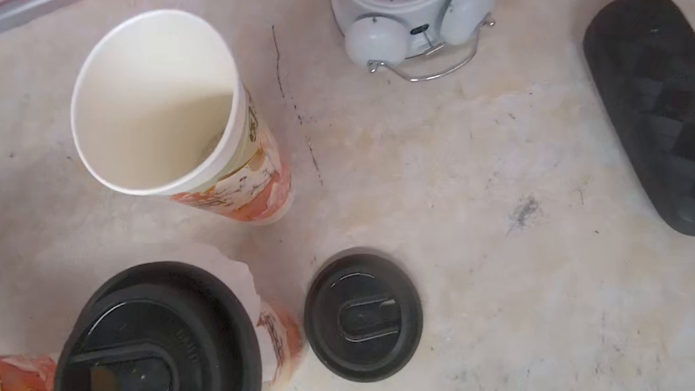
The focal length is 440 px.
> After rotating the image 180 degrees, is the black lid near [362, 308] on the left or right of the uncovered cup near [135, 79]?
left
> Leave the leftmost of the two items and take the other. Which one gets taken, the black lid or the uncovered cup?
the black lid
